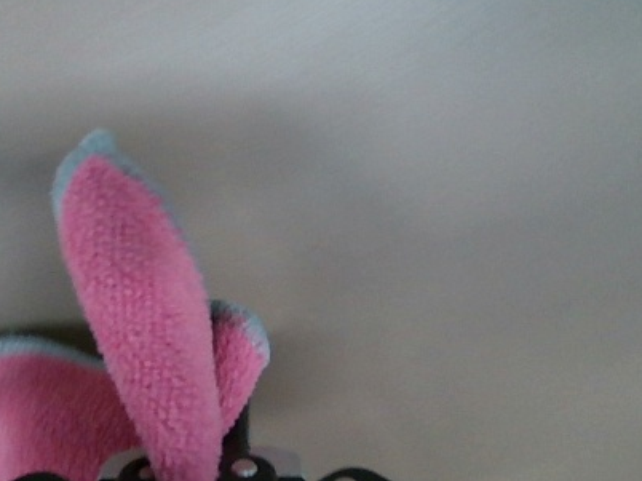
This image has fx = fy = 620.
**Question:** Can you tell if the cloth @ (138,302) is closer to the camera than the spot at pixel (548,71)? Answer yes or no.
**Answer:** yes

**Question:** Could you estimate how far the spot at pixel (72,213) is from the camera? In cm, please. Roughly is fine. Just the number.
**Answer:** 13

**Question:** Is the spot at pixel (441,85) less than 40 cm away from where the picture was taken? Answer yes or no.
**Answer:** yes

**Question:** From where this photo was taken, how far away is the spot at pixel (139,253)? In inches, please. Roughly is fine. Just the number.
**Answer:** 5

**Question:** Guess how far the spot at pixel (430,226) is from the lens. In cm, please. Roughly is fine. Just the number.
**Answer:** 21

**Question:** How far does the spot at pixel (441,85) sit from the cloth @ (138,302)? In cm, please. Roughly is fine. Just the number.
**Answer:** 13

